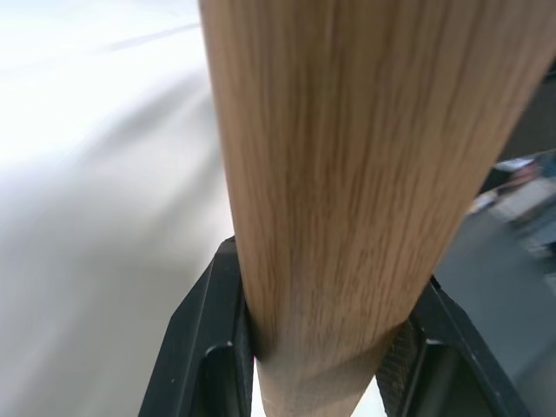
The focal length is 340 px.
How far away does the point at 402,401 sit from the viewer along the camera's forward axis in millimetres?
64

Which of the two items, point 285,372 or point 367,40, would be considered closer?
point 367,40

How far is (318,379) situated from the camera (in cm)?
7.1

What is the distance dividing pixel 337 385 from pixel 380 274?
1.40 inches

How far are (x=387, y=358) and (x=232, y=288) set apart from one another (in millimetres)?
35

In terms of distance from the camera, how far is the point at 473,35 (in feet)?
0.13

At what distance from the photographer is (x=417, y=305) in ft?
0.21

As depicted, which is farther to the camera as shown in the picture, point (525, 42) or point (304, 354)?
point (304, 354)

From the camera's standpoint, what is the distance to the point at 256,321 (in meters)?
0.06

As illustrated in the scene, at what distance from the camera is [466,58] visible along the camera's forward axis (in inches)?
1.64

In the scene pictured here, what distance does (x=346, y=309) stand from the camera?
0.06 meters

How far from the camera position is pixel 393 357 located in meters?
0.07

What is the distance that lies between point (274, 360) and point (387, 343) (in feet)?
0.07

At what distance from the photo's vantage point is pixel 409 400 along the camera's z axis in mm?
63

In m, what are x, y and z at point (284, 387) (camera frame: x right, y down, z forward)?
(0.001, 0.039, 0.075)

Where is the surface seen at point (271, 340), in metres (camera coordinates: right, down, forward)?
(-0.001, 0.025, 0.065)

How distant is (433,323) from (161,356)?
0.157 feet

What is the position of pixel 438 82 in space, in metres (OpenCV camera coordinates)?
(0.020, -0.016, 0.043)

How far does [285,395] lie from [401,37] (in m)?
0.07

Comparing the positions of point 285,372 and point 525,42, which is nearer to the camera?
point 525,42
